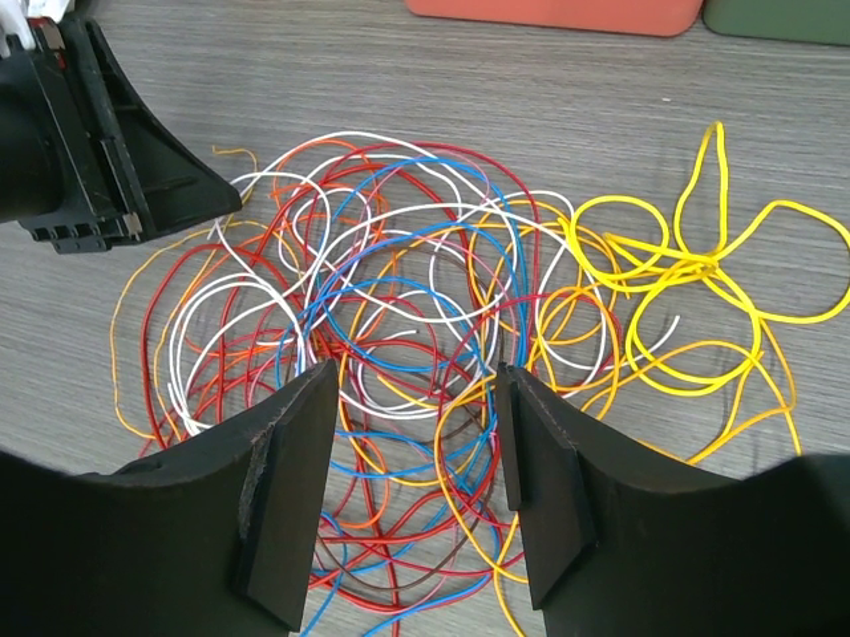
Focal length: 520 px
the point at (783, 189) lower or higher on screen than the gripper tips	Higher.
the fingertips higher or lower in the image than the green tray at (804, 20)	Lower.
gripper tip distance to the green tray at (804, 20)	28.3cm.
